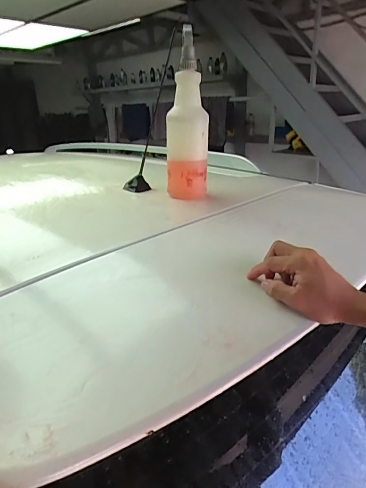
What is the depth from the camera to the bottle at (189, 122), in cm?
71.9
